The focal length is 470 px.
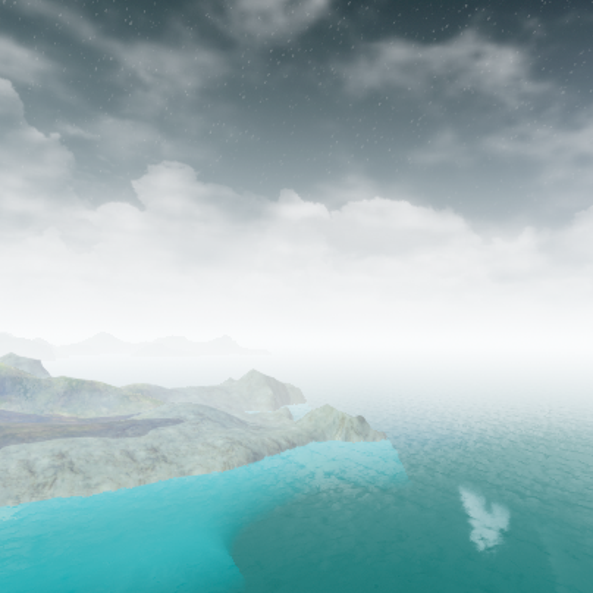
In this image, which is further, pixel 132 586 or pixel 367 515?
pixel 367 515

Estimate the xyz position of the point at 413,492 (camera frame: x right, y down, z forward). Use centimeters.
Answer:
(1412, 2228, 5626)

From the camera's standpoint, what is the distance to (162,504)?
4264 cm

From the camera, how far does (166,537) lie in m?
36.7

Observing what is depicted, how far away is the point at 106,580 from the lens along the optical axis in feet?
108

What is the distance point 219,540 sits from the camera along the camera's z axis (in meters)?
38.8

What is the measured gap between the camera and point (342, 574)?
157 ft

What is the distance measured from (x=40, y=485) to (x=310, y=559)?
25079 mm

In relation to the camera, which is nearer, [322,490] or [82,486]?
[82,486]

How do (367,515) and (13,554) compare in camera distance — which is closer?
(13,554)

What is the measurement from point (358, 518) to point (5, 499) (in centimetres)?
3336

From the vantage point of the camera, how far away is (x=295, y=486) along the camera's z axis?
2146 inches

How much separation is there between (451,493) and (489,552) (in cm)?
2471

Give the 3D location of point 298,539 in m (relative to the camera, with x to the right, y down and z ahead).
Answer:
(0.99, 23.84, 51.13)

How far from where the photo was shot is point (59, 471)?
43831mm

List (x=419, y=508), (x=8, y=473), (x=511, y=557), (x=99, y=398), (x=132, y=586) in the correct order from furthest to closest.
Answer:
(x=99, y=398)
(x=419, y=508)
(x=511, y=557)
(x=8, y=473)
(x=132, y=586)

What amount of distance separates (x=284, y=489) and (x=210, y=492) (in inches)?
404

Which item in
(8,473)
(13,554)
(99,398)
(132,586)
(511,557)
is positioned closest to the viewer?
(132,586)

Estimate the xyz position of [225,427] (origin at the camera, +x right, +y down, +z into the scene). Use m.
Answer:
(-7.26, 14.51, 57.73)

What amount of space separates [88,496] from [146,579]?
11.4 meters

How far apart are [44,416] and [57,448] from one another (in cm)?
2193

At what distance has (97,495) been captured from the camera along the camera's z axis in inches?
1672

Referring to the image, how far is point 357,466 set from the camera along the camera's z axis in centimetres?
5879
